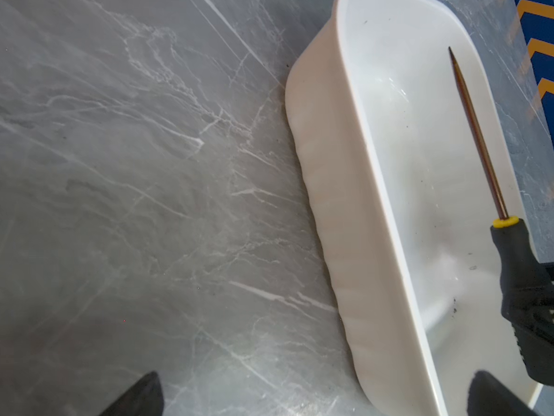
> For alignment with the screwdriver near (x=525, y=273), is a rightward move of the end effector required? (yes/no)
Yes.
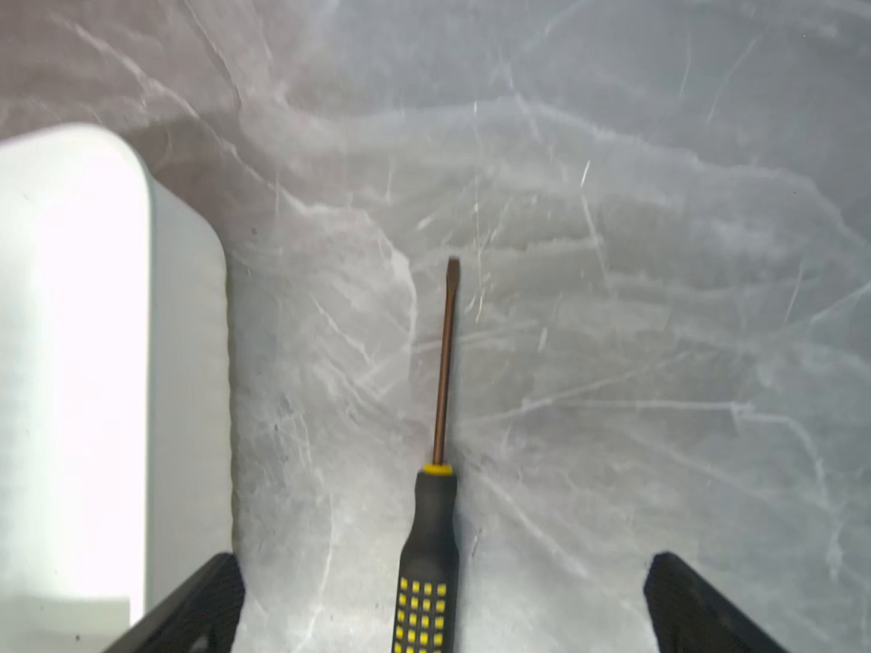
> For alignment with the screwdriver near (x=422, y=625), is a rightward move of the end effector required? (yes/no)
No.
